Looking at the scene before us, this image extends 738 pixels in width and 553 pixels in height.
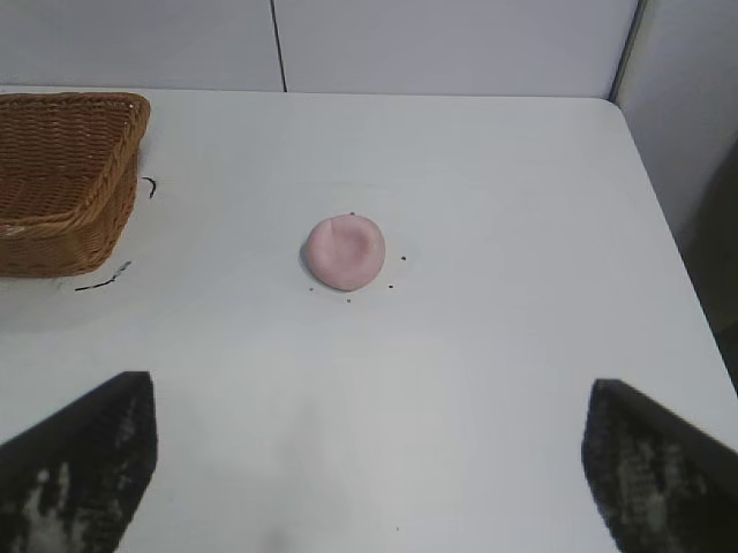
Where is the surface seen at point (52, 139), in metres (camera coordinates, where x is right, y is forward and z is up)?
(-0.301, 0.562, 0.117)

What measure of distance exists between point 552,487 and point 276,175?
370 mm

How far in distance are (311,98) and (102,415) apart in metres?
0.624

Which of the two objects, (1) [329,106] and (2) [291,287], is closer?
(2) [291,287]

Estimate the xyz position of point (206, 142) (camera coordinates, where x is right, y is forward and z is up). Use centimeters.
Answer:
(-17.2, 61.5, 12.6)

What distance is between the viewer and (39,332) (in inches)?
17.15

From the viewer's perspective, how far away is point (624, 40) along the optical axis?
0.634 m

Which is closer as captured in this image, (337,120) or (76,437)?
(76,437)

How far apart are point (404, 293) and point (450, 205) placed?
4.70 inches

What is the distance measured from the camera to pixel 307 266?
19.15 inches

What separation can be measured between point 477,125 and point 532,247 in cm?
19.6

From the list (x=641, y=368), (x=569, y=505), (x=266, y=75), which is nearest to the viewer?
(x=569, y=505)

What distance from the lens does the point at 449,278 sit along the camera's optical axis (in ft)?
1.570

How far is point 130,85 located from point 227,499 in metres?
0.534

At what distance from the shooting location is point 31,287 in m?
0.467

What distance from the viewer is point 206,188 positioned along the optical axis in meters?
0.559

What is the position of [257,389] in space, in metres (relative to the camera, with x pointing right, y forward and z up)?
(-0.078, 0.403, -0.086)

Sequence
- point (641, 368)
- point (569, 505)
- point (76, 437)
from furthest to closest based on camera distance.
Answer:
point (641, 368) → point (569, 505) → point (76, 437)

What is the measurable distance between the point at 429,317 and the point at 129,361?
0.715 ft

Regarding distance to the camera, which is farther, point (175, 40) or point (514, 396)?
point (175, 40)

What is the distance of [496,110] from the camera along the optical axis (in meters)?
0.668

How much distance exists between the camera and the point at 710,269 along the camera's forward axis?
2.692ft

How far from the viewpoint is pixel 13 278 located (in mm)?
474
